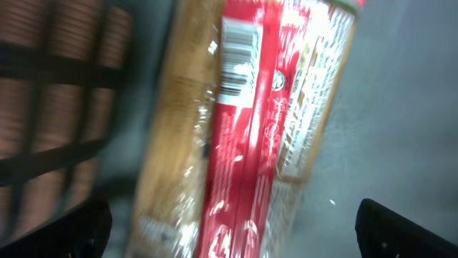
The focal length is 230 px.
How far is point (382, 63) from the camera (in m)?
0.131
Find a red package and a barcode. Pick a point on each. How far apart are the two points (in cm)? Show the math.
Red package: pixel (245, 142), depth ≈ 9.7 cm
Barcode: pixel (242, 34), depth ≈ 9.1 cm
Difference across the image ≈ 4.3 cm
Depth difference = 9.7 - 9.1 = 0.6 cm
Straight-line distance = sqrt(difference across the image^2 + depth difference^2) = sqrt(4.3^2 + 0.6^2) = 4.3 cm
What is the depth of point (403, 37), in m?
0.129
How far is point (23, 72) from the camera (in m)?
0.070
